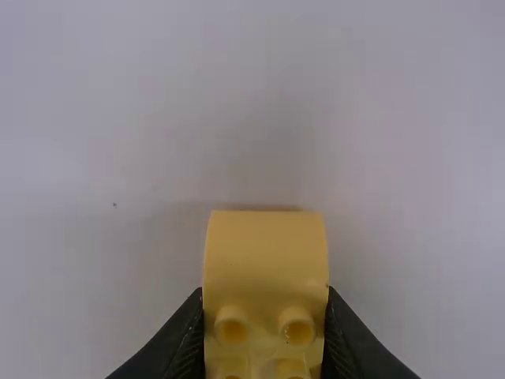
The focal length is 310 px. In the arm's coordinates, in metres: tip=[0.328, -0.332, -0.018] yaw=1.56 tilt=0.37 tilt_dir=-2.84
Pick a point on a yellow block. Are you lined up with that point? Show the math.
Yellow block: pixel (266, 253)
Going straight down, the gripper lands at: (260, 304)
Error right in the image ≈ 0.003 m
Error up in the image ≈ 0.020 m
Image right, in the arm's axes = (cos(yaw), sin(yaw)) = (cos(1.56), sin(1.56)) = (0.011, 1.000)
Image up, in the arm's axes = (-sin(yaw), cos(yaw)) = (-1.000, 0.011)
Move = error right × image right + error up × image up = 0.003 × (0.011, 1.000) + 0.020 × (-1.000, 0.011) = (-0.020, 0.003) m
Goal = tip + move = (0.328, -0.332) + (-0.020, 0.003) = (0.308, -0.329) m
Length of the move = √((-0.020)² + 0.003²) = 0.02022 m
Lined up (within 0.02 m)? 0.02022 ≥ 0.02, so no
